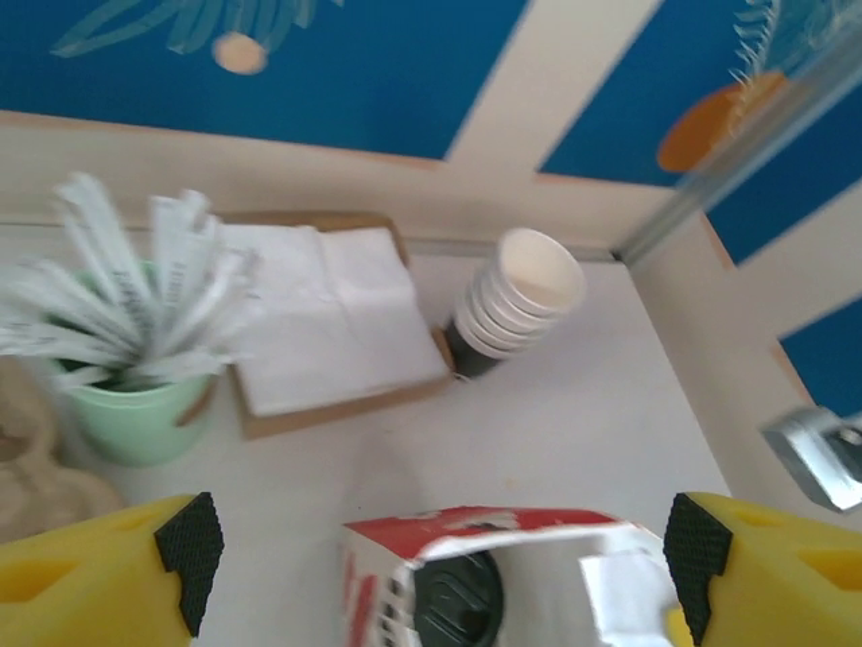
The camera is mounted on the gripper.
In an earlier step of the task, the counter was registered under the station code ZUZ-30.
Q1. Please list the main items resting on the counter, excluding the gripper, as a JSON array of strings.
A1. ["green cup holding white paper packets", "brown tray with white napkins", "stack of white cups", "open red and white box with a round black item inside", "brown object at the left edge"]

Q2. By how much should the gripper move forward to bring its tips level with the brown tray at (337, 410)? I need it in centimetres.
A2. 35.2

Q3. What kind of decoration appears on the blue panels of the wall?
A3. The blue panels bear pale, plant-like line drawings together with rounded orange shapes.

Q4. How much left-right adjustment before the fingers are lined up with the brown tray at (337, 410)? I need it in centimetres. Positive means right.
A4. -9.5

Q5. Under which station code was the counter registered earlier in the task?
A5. The counter was registered under the station code ZUZ-30.

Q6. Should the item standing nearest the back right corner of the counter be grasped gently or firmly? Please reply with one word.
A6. Gently

